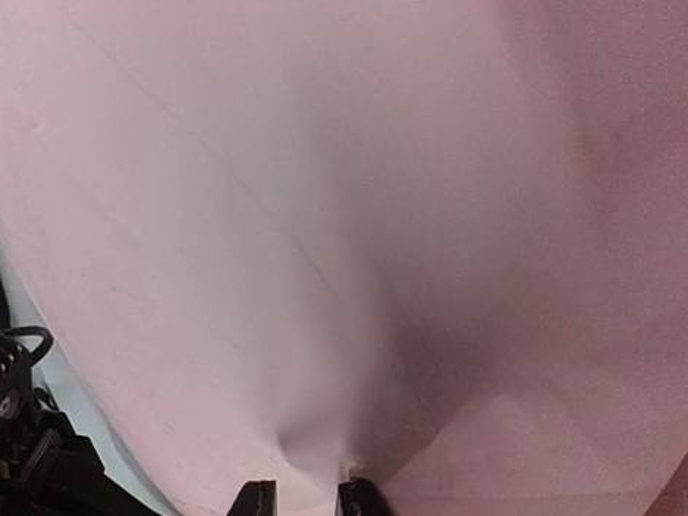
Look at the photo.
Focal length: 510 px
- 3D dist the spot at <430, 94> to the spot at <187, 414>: 11.6 cm
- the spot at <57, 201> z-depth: 15.3 cm
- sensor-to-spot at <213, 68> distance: 8.7 cm
